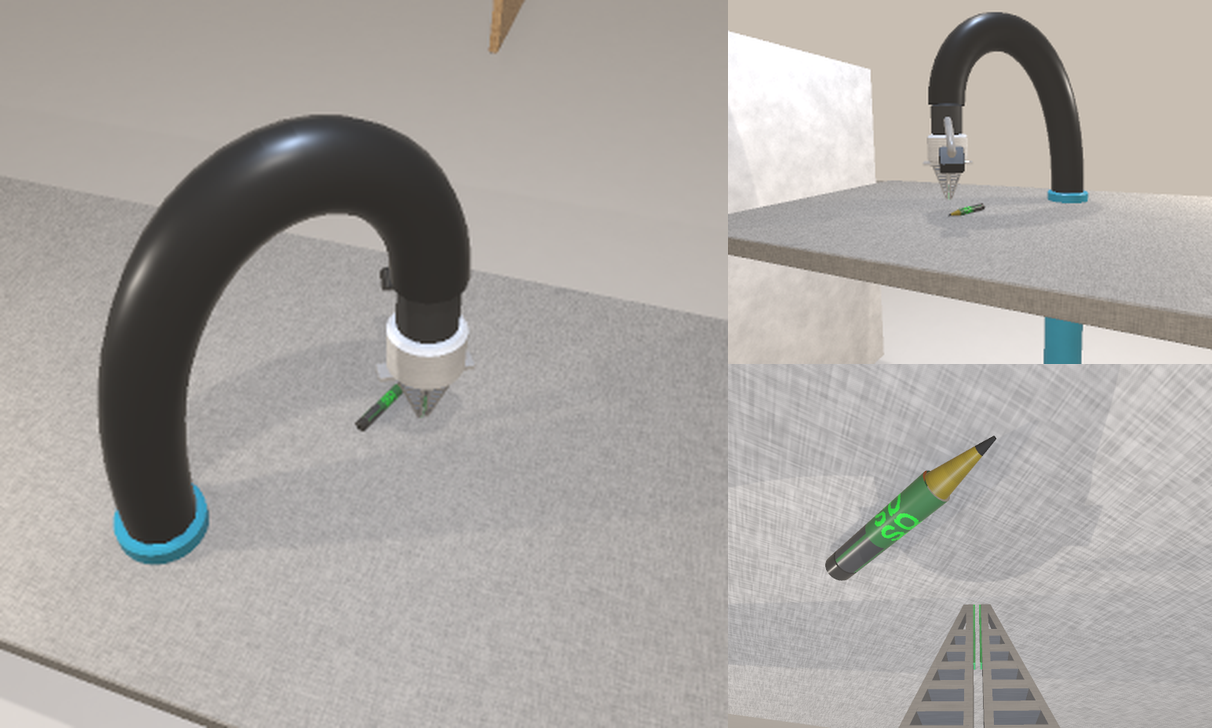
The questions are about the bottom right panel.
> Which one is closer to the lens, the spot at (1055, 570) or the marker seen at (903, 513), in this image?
The marker seen at (903, 513)
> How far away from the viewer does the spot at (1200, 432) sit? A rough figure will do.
10 cm
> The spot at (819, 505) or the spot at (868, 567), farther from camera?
The spot at (868, 567)
